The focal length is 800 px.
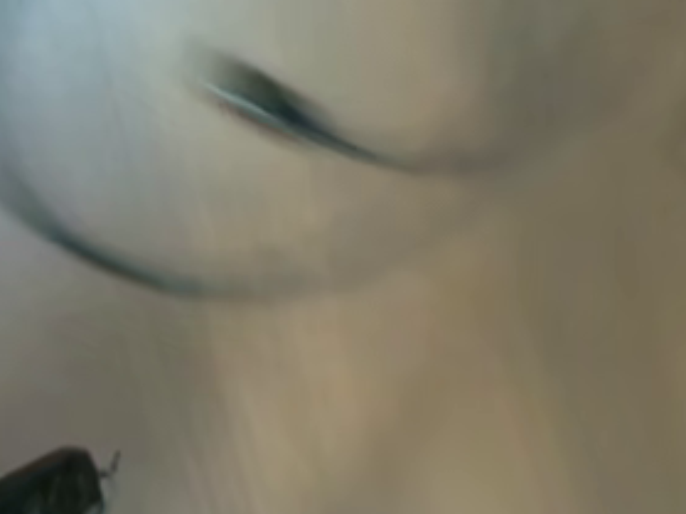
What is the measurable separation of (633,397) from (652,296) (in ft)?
0.14

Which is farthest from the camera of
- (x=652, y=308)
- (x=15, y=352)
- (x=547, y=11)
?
(x=652, y=308)

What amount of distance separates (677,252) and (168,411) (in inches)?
7.76

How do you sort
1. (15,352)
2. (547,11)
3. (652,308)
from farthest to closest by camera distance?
(652,308), (547,11), (15,352)

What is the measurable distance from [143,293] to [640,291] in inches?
7.15

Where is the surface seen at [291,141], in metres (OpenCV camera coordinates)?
(-0.015, -0.036, 0.256)

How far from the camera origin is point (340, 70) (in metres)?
0.26

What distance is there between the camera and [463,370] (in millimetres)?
285

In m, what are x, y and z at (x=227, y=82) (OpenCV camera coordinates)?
(-0.034, -0.053, 0.248)

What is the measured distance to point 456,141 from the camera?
10.68 inches

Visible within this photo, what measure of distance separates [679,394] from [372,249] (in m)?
0.15

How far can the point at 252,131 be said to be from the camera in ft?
0.83

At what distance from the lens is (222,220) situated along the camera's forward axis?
0.834 ft

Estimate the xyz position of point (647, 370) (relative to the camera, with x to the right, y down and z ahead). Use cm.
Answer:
(12.2, 4.6, 30.9)

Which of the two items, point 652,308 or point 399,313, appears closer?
point 399,313

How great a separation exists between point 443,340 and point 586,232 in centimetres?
6.8

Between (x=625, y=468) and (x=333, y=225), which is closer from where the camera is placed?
(x=333, y=225)

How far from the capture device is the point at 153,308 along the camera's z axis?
253mm

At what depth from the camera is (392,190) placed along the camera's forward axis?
26.7 centimetres

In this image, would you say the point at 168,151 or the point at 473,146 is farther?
the point at 473,146

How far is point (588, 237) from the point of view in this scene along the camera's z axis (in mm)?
292

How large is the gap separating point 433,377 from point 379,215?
61mm

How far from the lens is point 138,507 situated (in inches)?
10.26
